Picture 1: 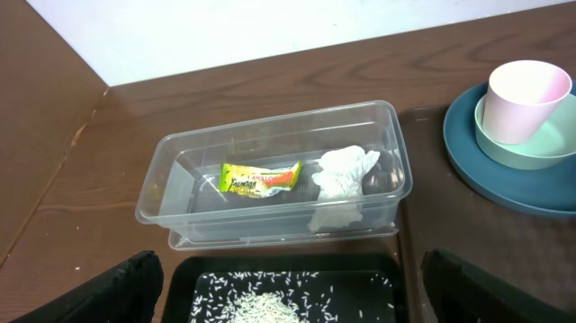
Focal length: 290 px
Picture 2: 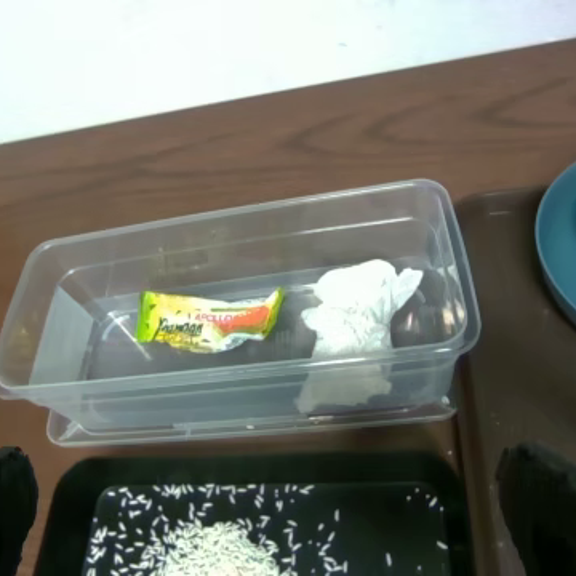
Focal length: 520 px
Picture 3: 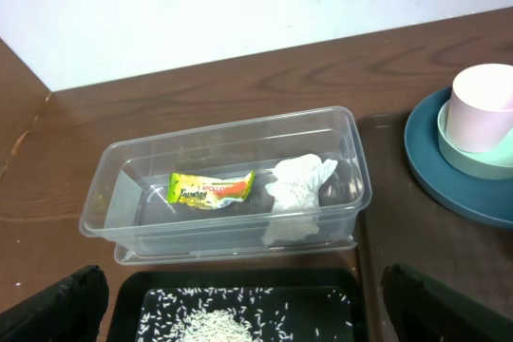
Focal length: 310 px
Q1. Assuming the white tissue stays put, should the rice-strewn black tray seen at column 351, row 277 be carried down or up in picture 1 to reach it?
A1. up

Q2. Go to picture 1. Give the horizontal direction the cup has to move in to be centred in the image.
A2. left

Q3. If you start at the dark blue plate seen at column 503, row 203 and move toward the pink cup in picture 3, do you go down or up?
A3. up

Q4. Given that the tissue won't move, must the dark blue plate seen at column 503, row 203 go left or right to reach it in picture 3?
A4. left

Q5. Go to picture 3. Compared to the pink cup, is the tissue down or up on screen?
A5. down

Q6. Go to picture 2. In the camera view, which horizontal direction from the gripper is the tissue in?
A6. right

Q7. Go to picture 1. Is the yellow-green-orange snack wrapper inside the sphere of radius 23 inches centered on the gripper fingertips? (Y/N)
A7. Y

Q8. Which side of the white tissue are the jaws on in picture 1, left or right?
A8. left

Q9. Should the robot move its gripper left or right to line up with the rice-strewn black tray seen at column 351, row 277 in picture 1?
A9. right

